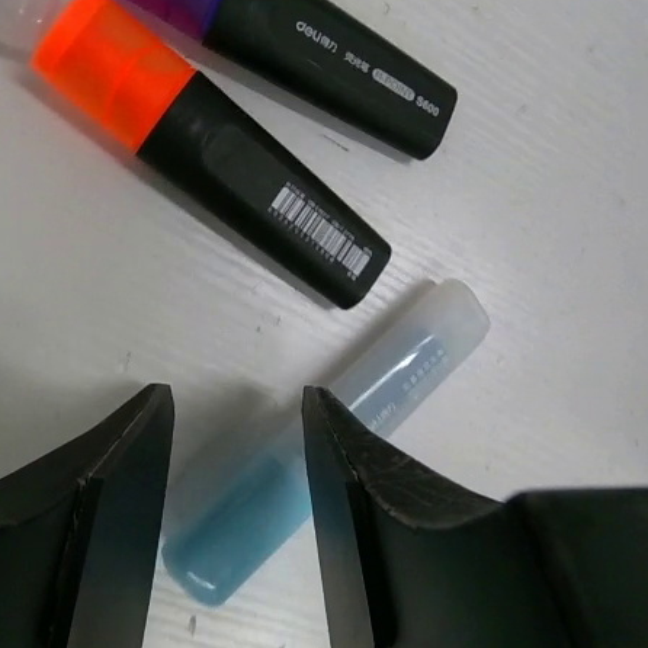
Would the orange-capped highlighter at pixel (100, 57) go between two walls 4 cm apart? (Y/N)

Y

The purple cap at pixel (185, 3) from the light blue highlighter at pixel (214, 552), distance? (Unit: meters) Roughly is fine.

Just about 0.14 m.

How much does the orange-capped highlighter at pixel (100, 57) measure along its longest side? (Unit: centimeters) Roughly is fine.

That's around 10 cm.

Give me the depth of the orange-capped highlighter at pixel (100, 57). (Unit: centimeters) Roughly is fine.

About 13 cm.

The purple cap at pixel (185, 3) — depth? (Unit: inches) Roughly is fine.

I'd say 6 in.

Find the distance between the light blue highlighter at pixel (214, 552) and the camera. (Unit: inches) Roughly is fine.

Close to 6 in.

